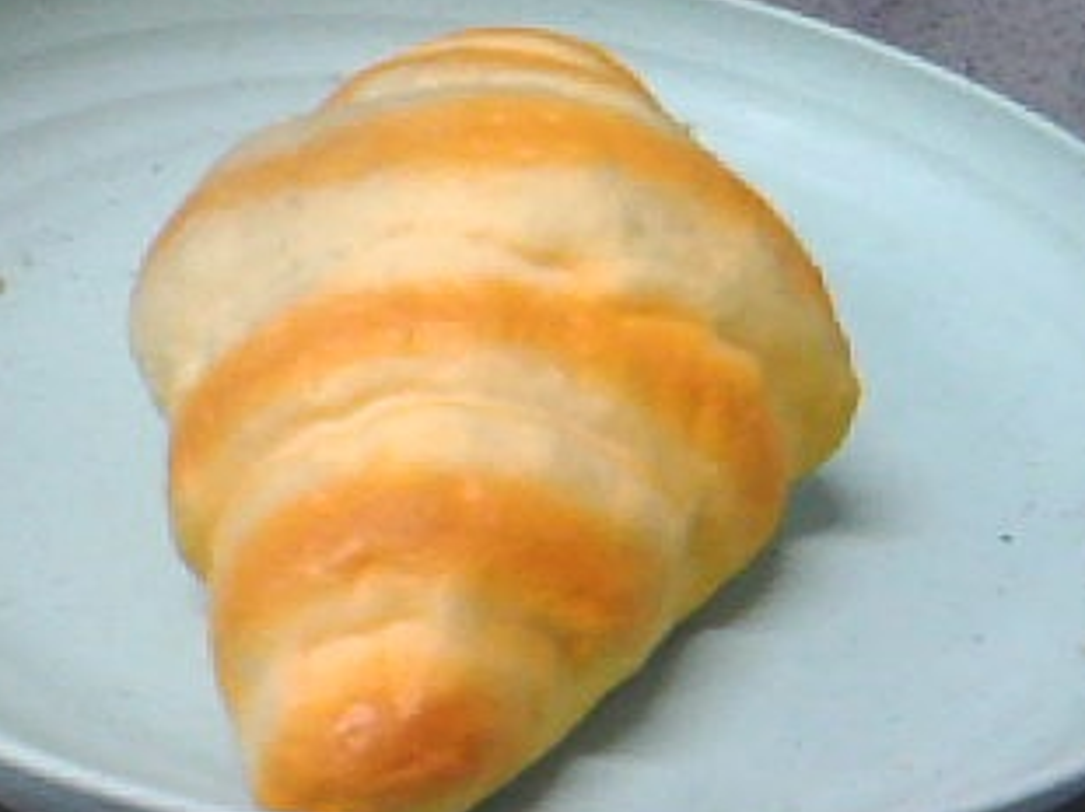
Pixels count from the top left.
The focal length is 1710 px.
**How much jaw opening does the bread at [470, 400] require?
[a] 1.9 in [b] 4.7 in [c] 1.2 in [d] 3.0 in**
d

**Tell me the distance from the viewpoint to the bread at [470, 400].
[a] 56.6 in [b] 13.6 in [c] 27.7 in [d] 6.7 in**
d

**Quick one: depth of the pale green plate at [1051, 614]?
[a] 3.9 in [b] 8.3 in**
b

**The bread at [470, 400] and the pale green plate at [1051, 614]: distance?
[a] 1.3 in [b] 3.2 in [c] 2.1 in [d] 0.8 in**
b

